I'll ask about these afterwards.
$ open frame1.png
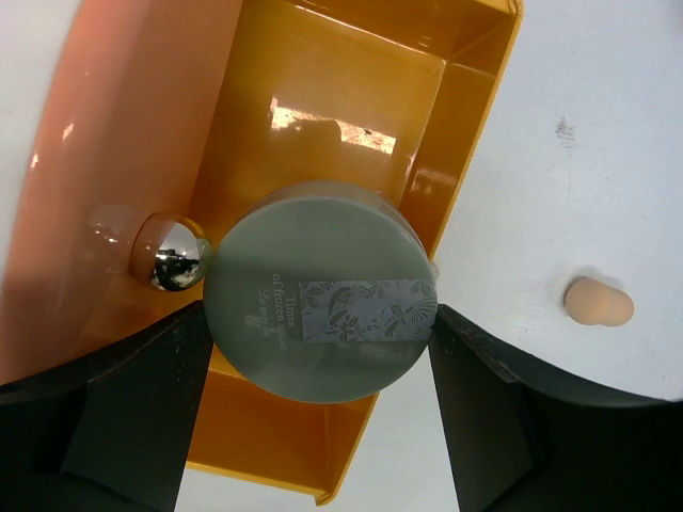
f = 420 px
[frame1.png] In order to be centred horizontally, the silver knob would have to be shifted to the right.
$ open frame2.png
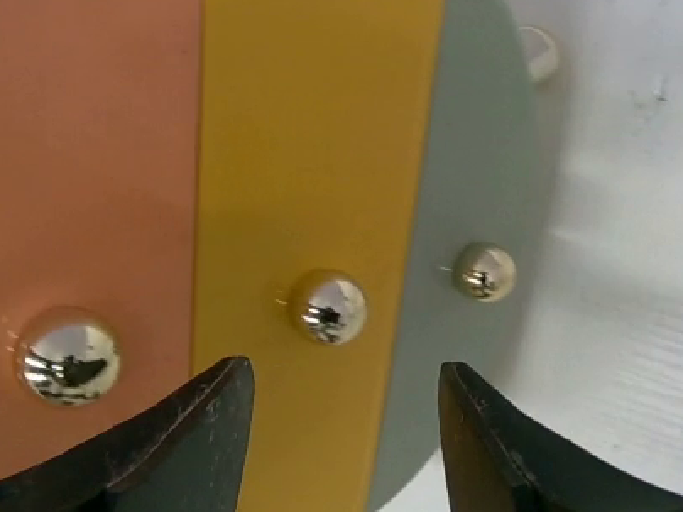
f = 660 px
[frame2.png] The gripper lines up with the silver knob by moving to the right.
